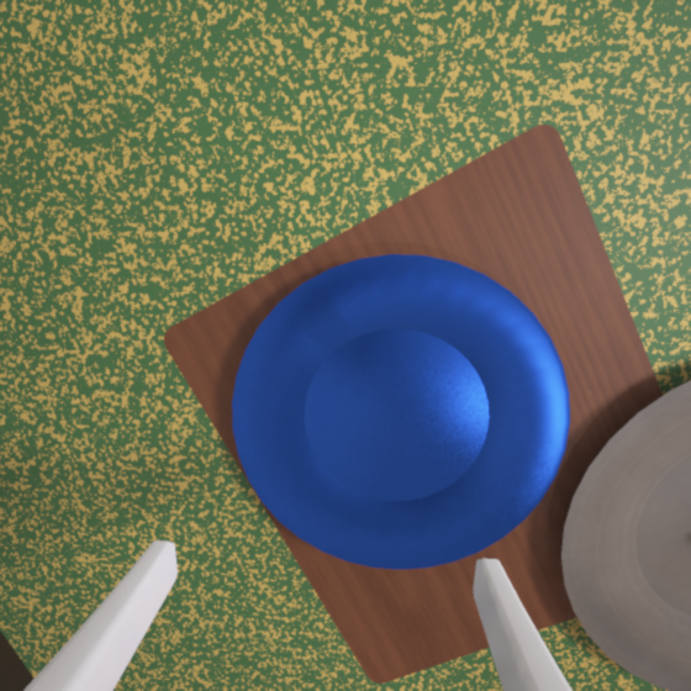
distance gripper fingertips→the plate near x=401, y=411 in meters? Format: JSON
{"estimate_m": 0.133}

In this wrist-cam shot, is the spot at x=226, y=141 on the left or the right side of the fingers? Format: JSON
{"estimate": "left"}

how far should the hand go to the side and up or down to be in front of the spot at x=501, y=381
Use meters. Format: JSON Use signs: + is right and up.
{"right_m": 0.099, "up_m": 0.024}

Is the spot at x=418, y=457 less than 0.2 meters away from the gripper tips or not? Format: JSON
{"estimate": true}

